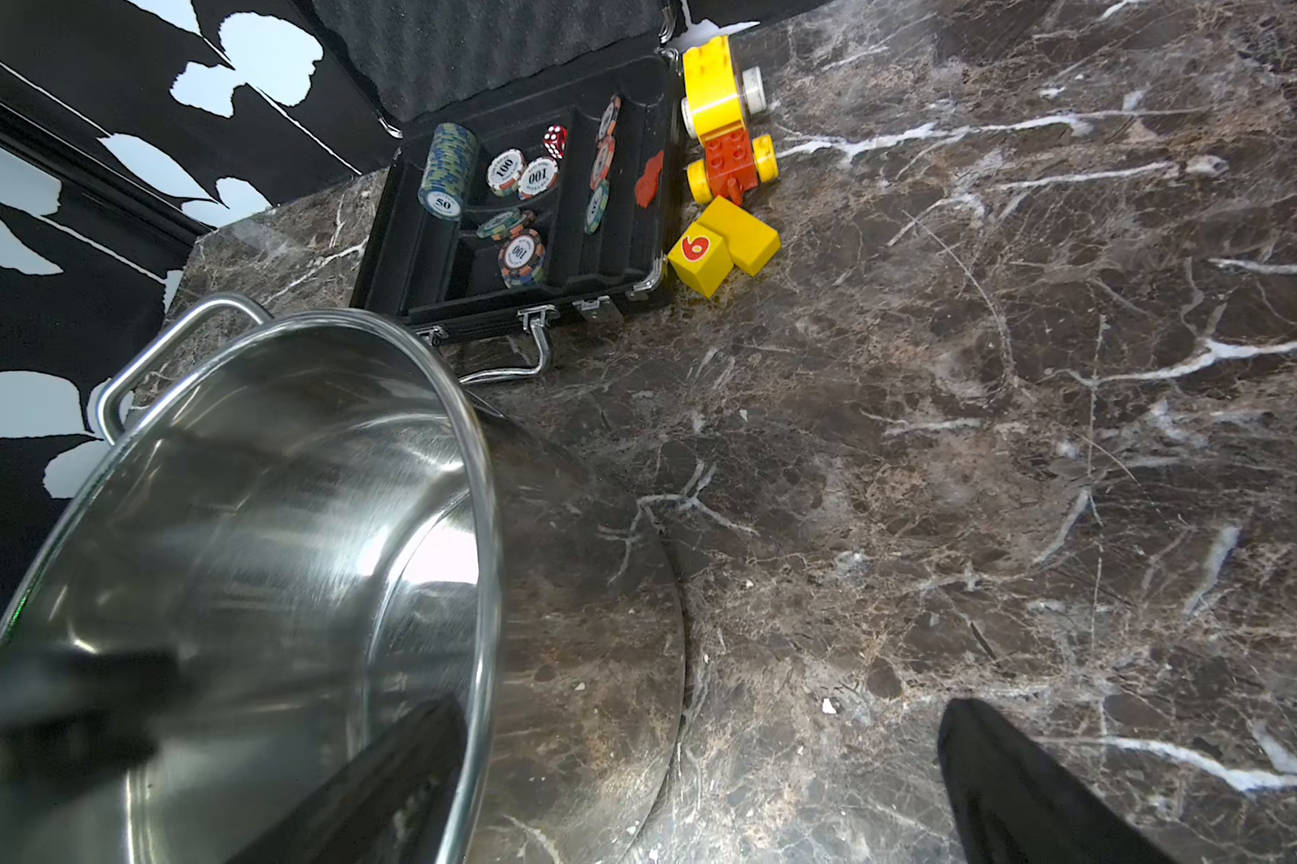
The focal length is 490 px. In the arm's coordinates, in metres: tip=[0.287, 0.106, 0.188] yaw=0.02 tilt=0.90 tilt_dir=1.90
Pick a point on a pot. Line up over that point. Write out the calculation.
Pot: at (362, 551)
Where the gripper would land: (821, 674)
Offset right in the image: about -0.278 m
Offset up in the image: about 0.064 m
Image right, in the arm's axes = (cos(yaw), sin(yaw)) = (cos(0.02), sin(0.02)) = (1.000, 0.020)
Image up, in the arm's axes = (-sin(yaw), cos(yaw)) = (-0.020, 1.000)
Move = offset right * image right + offset up * image up = -0.278 * (1.000, 0.020) + 0.064 * (-0.020, 1.000) = (-0.279, 0.058) m
Target = tip + move = (0.287, 0.106) + (-0.279, 0.058) = (0.008, 0.164) m
Length of the move = sqrt((-0.279)^2 + 0.058^2) = 0.285 m
Lined up to begin with (within 0.02 m)? 0.285 >= 0.02, so no
